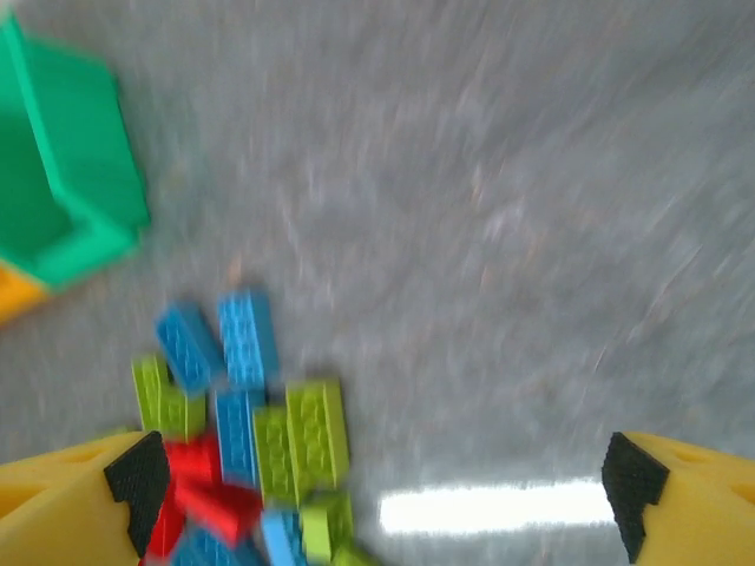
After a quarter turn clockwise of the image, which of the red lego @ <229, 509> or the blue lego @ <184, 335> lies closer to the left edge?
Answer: the red lego
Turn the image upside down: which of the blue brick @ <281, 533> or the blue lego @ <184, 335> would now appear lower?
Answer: the blue lego
